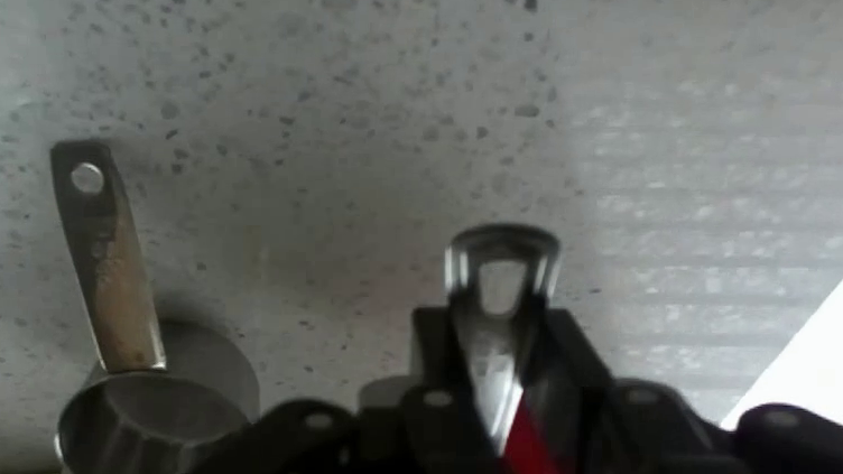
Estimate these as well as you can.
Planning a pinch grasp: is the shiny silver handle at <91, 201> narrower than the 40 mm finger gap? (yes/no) yes
